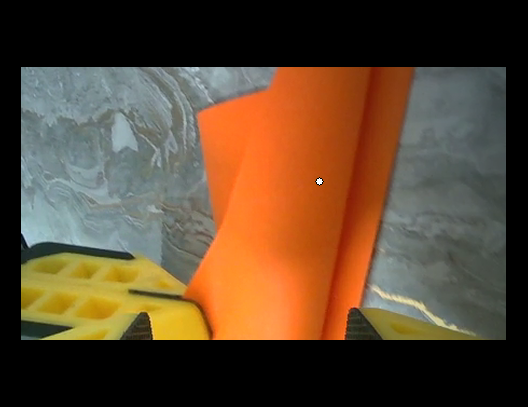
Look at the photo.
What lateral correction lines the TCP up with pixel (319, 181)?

Right 1.7 centimeters

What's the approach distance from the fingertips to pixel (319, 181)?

Approx. 2.0 centimeters

